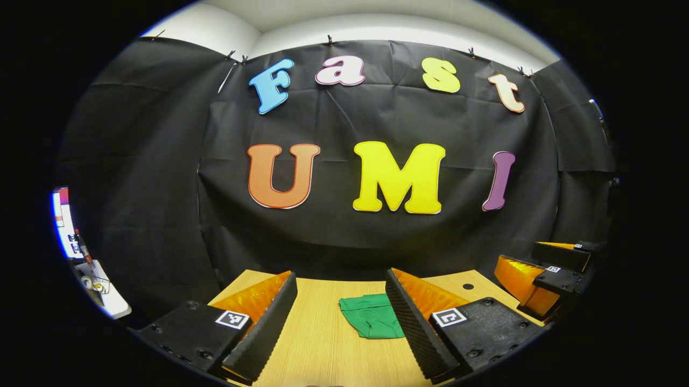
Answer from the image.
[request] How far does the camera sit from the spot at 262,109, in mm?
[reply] 613 millimetres
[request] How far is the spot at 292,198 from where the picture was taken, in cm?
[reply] 61.6 centimetres
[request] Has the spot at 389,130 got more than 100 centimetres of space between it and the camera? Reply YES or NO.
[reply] NO
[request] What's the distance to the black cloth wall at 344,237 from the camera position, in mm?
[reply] 612 millimetres
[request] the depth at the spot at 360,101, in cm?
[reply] 57.3 centimetres
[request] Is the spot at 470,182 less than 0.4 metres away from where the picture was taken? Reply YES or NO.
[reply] NO
